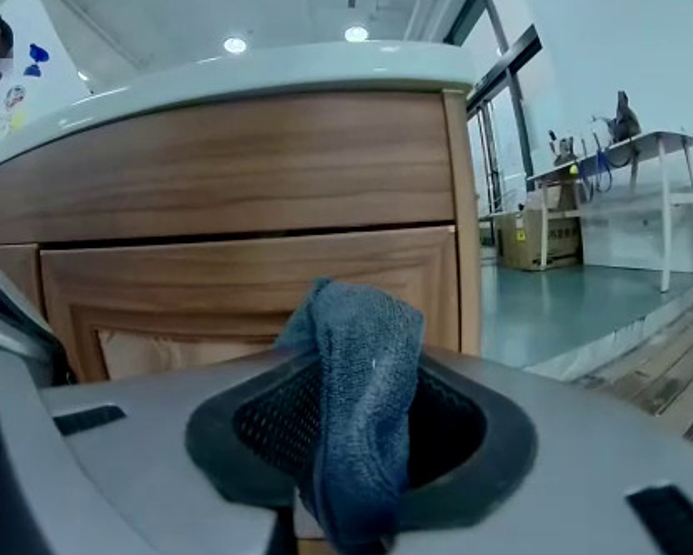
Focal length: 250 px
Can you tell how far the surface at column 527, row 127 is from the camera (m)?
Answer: Approximately 2.37 meters
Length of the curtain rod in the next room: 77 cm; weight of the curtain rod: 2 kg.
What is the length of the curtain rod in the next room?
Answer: 77 cm
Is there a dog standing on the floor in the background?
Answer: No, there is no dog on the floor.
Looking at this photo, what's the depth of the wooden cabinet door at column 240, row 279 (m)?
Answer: Approximately 0.12 meters
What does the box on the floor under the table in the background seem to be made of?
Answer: Cardboard
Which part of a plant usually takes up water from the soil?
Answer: The roots usually take up water from the soil.
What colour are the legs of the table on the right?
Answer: The table's legs are white.
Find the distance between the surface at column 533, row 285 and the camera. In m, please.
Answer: Approximately 1.31 meters
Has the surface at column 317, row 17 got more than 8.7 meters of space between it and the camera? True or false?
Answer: False
